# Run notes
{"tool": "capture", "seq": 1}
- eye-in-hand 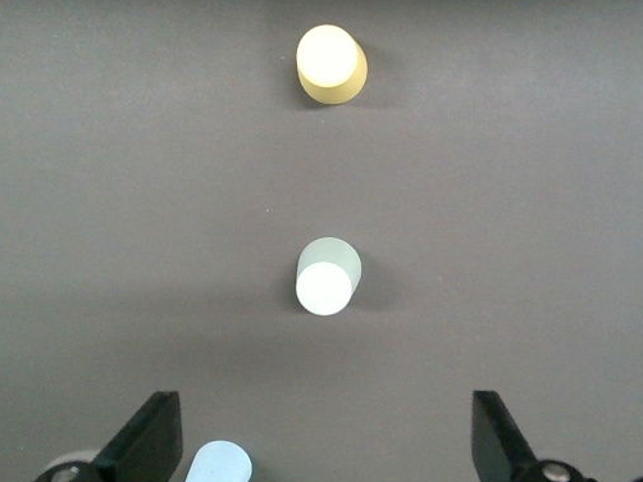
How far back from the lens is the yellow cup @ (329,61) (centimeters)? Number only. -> 46.0
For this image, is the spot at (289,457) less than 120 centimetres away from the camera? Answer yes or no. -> Yes
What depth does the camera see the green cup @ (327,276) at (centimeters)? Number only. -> 48.7
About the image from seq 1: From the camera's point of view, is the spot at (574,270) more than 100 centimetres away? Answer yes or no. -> No
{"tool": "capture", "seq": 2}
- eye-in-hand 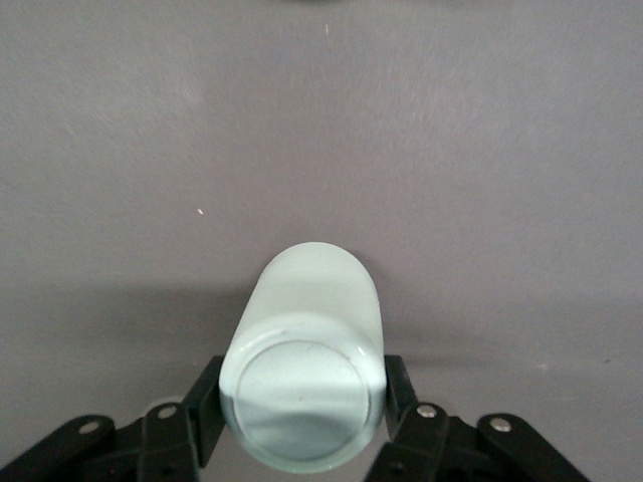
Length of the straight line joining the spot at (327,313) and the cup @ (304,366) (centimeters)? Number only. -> 1.8
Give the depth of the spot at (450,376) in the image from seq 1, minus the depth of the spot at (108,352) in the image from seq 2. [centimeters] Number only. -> 36.7
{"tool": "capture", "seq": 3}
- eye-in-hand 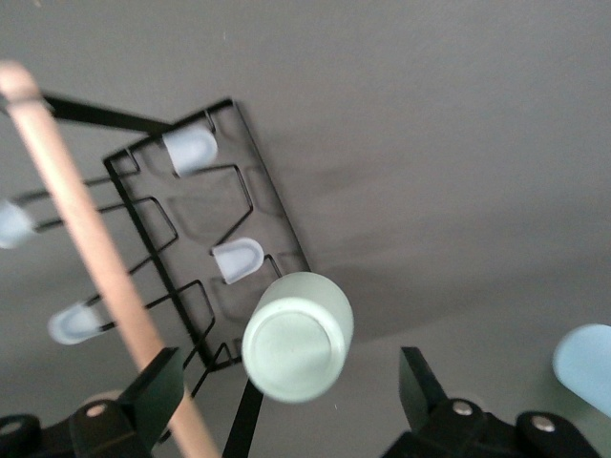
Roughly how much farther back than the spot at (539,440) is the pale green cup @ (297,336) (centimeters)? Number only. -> 10.4
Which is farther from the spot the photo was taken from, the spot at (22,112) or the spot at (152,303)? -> spot at (152,303)
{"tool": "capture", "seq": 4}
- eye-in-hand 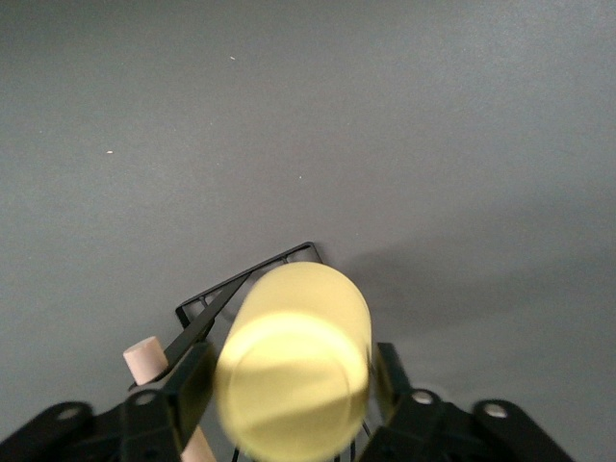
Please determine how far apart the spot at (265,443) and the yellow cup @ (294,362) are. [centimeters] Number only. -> 3.3
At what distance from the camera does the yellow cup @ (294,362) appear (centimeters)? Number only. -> 12.8
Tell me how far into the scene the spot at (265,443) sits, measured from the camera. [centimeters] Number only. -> 13.2
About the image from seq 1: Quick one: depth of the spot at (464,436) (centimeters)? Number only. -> 60.9
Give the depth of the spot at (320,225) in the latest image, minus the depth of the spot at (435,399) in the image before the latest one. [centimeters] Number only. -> 20.1
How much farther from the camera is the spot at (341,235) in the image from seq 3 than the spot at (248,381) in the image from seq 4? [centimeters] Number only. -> 21.1
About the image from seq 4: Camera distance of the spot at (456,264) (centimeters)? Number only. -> 31.4
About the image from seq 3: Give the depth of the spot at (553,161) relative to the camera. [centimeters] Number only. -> 32.8
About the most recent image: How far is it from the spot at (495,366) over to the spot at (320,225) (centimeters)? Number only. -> 19.6
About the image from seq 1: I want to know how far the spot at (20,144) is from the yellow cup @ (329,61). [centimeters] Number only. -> 38.3
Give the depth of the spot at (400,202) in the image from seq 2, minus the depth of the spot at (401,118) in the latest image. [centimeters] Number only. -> -8.7
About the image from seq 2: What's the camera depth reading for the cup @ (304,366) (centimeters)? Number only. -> 11.8
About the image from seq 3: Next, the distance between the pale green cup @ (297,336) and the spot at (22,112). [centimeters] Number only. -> 16.2
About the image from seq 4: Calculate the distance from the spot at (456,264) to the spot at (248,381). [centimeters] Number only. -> 23.6
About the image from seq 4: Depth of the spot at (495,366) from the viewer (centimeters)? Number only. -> 32.3
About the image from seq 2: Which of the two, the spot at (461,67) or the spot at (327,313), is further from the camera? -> spot at (461,67)
